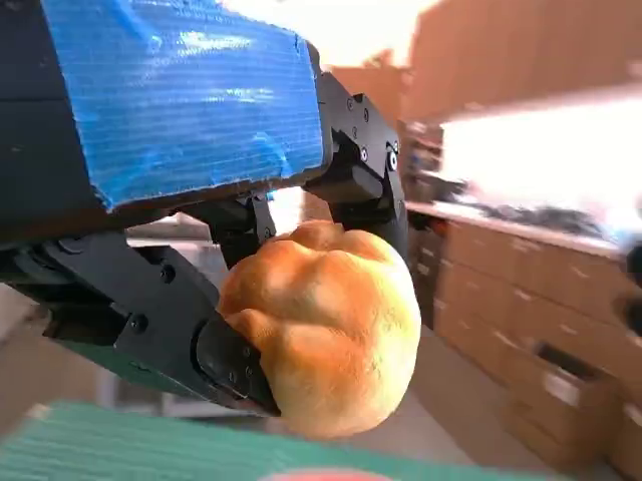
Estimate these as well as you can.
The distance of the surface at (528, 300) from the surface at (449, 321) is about 0.70 m.
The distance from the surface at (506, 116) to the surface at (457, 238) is 0.85 m.
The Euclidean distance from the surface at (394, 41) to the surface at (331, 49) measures 0.67 m.
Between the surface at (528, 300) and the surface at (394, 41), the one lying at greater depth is the surface at (394, 41).
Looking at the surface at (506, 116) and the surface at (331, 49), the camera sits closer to the surface at (506, 116).
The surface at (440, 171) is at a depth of 3.36 m.
